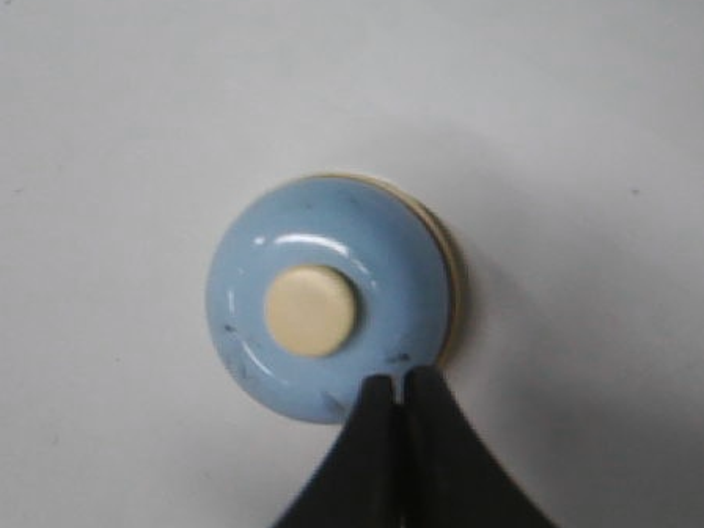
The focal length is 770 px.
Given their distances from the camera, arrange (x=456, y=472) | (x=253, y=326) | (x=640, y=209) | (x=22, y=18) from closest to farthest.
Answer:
(x=456, y=472) → (x=253, y=326) → (x=640, y=209) → (x=22, y=18)

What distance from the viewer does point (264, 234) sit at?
0.578 ft

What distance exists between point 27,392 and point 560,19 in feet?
0.579

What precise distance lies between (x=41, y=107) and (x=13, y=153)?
1.5 cm

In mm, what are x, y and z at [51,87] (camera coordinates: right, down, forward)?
(-84, -50, 221)

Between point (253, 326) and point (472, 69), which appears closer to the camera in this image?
point (253, 326)

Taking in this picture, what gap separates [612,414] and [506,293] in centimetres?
4.1

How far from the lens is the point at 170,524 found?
217 millimetres

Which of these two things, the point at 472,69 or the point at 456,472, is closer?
the point at 456,472

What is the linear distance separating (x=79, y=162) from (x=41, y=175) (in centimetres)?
1.1

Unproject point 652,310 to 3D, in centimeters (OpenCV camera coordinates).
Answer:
(7.8, 1.2, 19.9)

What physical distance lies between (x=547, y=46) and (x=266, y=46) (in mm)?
76

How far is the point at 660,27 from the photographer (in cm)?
19.7

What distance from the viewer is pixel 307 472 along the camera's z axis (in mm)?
212

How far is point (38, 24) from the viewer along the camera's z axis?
221 mm

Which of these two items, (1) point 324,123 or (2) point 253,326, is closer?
(2) point 253,326

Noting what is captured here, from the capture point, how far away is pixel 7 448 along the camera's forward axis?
223 mm

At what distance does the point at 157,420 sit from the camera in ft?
0.713

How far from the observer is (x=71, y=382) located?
22.0cm

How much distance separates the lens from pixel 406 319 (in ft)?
0.574

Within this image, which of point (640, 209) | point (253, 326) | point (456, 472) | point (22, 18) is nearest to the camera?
point (456, 472)

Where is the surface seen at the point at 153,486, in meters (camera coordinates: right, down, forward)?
(-0.053, 0.060, 0.218)

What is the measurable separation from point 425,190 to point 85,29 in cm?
10.6
